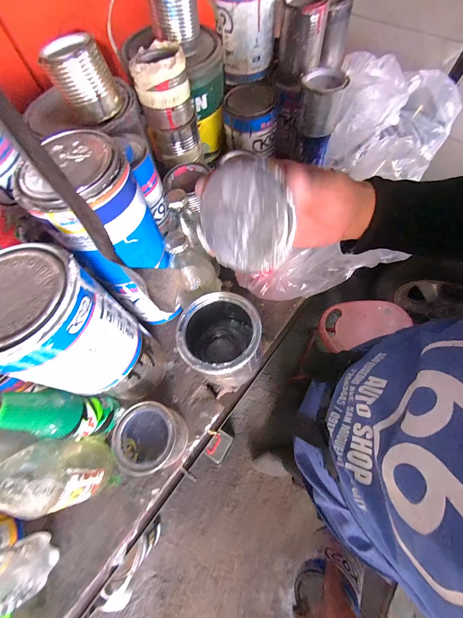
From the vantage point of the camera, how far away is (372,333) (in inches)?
33.92

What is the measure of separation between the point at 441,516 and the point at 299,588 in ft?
1.663

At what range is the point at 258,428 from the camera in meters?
1.201

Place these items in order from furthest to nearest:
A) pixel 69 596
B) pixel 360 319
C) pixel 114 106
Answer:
pixel 360 319
pixel 114 106
pixel 69 596

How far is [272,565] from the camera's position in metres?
1.002

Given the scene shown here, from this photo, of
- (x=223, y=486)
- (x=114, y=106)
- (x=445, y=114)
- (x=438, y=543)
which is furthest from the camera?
(x=223, y=486)

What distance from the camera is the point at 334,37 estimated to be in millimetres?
474

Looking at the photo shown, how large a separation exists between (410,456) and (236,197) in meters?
0.230

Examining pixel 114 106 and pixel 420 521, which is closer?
pixel 420 521

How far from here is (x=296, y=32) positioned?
16.47 inches

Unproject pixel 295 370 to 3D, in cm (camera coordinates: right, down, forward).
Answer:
(31.3, 30.0, 128.9)

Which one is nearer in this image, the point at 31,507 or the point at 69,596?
the point at 31,507

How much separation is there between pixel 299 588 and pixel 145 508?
38.1 cm

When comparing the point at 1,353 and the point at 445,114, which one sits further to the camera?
the point at 445,114

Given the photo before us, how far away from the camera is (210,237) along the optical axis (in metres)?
0.228

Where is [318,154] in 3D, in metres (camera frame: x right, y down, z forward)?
(0.165, -0.292, 0.494)

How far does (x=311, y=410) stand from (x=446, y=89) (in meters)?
0.663

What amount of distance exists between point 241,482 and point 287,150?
1212 mm

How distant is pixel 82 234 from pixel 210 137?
15.08 inches

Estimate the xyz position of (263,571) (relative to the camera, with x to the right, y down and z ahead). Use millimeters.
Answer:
(121, 998, 996)

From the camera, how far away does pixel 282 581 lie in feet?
3.234

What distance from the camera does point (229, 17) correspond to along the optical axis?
41.8 cm

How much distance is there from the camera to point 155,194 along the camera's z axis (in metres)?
0.364
